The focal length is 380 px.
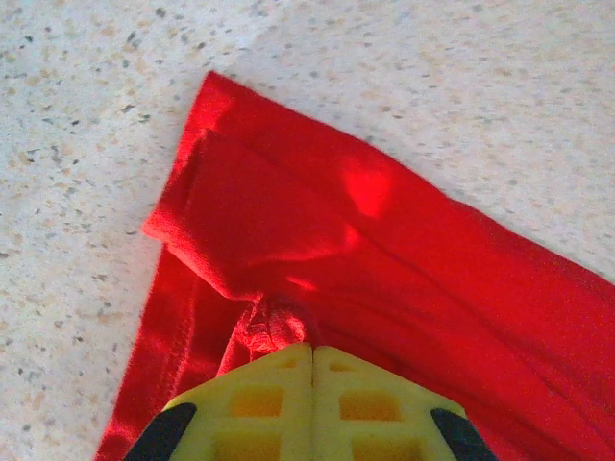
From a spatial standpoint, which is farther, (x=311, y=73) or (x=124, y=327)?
(x=311, y=73)

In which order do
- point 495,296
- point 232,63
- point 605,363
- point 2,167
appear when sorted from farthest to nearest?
1. point 605,363
2. point 495,296
3. point 232,63
4. point 2,167

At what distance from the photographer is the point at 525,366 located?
194 millimetres

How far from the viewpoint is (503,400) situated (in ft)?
0.62

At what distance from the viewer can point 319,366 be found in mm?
77

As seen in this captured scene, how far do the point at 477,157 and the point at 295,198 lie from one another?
110 millimetres

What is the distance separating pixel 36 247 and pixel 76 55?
0.07 metres

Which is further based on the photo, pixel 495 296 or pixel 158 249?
pixel 495 296

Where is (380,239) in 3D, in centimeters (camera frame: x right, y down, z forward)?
(3.2, 0.4, 16.8)

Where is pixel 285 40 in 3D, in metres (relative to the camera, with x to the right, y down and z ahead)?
(-0.009, -0.081, 0.159)

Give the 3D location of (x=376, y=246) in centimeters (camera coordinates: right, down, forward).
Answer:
(3.1, 0.7, 16.7)

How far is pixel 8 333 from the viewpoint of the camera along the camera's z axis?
0.12 m

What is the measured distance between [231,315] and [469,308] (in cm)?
11.8

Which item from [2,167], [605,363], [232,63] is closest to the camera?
[2,167]

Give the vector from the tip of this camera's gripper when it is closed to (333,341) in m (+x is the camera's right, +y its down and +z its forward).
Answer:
(0.010, 0.013, 0.064)

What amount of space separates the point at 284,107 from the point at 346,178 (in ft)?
0.13

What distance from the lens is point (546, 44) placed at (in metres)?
0.22

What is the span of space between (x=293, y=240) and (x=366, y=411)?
0.08 meters

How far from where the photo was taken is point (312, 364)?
0.08 metres

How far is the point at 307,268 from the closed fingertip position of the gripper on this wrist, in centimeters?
6.2

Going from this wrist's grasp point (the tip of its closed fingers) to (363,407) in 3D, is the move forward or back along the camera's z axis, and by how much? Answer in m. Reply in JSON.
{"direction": "back", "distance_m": 0.022}

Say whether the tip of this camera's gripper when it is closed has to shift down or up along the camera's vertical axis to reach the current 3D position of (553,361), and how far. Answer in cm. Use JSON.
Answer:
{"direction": "down", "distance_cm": 3.8}

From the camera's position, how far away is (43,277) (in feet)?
0.41

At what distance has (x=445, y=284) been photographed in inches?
7.07

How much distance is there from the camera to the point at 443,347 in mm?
177

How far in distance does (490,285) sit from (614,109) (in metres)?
0.17

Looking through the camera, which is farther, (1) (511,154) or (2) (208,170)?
(1) (511,154)
